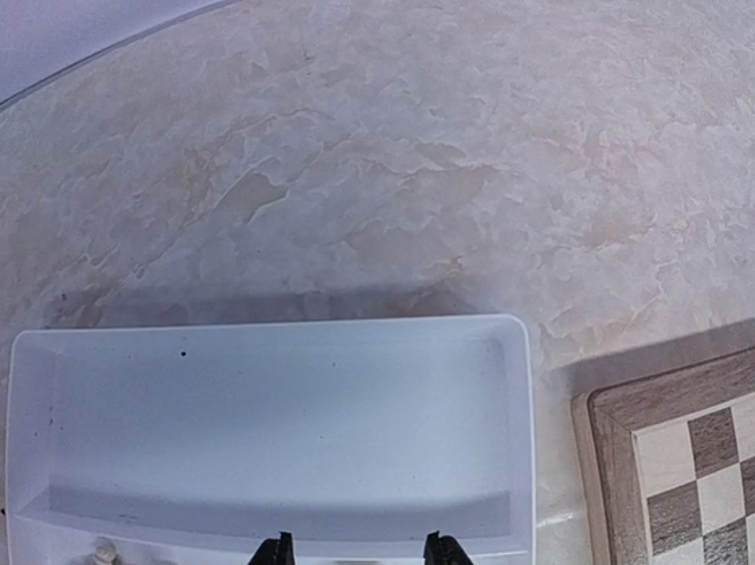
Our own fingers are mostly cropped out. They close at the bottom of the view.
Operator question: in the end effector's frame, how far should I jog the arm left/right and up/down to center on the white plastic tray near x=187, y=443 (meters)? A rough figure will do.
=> left: 0.09 meters, down: 0.07 meters
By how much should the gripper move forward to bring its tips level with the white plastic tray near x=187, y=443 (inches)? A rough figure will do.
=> 5 inches
